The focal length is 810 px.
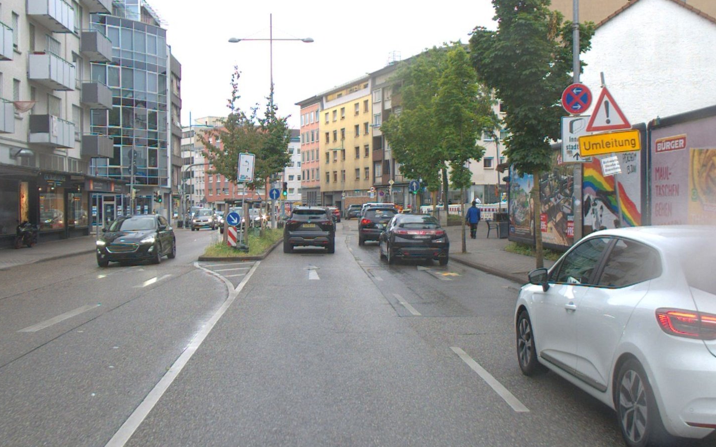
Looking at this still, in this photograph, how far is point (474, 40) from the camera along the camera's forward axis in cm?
1902

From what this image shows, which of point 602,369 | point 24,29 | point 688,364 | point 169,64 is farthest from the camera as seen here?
point 169,64

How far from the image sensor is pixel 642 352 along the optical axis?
208 inches

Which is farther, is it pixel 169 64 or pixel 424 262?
pixel 169 64

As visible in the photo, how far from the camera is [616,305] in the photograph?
19.2 feet

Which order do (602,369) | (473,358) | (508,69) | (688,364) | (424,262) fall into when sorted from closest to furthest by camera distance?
(688,364) < (602,369) < (473,358) < (508,69) < (424,262)

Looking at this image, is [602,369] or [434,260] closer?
[602,369]

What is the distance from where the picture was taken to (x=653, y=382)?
16.8 feet

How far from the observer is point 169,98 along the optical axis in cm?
7564

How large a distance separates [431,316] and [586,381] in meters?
5.41

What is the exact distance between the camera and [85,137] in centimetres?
4502

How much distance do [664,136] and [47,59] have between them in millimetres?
29156

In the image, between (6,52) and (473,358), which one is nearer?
(473,358)

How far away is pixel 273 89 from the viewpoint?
39.8m

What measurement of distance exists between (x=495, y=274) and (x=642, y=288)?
13831mm

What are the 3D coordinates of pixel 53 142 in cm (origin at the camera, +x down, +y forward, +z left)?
(-365, 3732, 1435)

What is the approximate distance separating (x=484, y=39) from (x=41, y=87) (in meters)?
26.9

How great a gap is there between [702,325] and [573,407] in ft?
6.45

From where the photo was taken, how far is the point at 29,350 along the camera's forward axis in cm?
844

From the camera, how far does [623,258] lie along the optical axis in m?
6.05

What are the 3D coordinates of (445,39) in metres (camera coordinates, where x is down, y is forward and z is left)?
(-12.24, 56.27, -6.04)

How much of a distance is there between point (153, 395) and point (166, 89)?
7156 centimetres

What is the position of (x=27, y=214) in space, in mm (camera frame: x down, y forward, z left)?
(-443, 41281, 17241)
